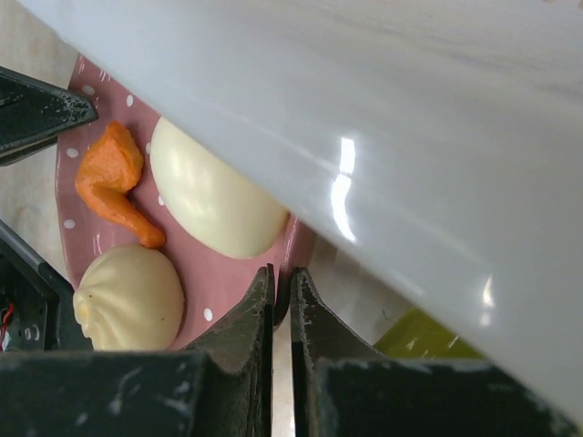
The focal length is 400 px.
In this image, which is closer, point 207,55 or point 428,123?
point 428,123

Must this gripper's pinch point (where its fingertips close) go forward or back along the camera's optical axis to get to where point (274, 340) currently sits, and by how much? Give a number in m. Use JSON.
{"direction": "back", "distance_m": 0.067}

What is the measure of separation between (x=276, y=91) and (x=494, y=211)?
8.1 cm

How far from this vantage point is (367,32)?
137 millimetres

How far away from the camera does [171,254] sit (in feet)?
0.66

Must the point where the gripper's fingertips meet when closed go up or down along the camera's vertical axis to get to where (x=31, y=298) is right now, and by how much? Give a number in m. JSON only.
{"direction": "down", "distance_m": 0.045}

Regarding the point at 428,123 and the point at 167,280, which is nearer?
the point at 428,123

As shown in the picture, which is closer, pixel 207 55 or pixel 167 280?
pixel 207 55

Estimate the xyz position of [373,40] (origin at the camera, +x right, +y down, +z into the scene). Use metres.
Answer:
(0.028, -0.061, 0.135)

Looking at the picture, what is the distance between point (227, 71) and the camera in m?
0.14

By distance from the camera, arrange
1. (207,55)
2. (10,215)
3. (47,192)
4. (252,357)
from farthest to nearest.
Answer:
(10,215), (47,192), (207,55), (252,357)

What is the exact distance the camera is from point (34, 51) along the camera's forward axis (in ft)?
1.08

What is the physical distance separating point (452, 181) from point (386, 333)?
2.25 inches

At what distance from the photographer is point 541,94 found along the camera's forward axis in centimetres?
10.7

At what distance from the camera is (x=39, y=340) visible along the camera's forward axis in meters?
0.32

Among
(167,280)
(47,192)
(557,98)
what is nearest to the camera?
(557,98)

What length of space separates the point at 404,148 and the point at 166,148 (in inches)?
2.96

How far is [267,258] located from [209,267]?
4.1 centimetres

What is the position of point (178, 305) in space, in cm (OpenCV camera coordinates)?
(-5.5, 4.2, 19.0)

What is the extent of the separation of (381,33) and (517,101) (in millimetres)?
51

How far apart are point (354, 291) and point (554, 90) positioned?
8.9 cm

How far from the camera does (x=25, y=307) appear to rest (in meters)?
0.34

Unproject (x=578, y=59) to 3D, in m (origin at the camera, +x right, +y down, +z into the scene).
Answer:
(0.075, -0.041, 0.101)

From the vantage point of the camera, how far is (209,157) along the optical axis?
123mm

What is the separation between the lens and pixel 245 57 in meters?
0.14

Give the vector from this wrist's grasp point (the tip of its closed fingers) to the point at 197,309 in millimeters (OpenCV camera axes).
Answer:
(-44, 23, 42)

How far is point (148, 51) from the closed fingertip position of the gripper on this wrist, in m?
0.10
